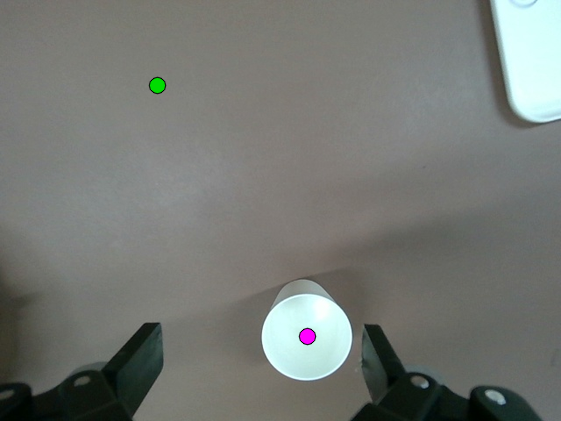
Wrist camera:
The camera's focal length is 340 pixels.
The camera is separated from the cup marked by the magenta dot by 36.2 cm.
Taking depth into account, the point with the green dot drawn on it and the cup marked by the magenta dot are 30.8 cm apart.
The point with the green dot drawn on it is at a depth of 35.3 cm.
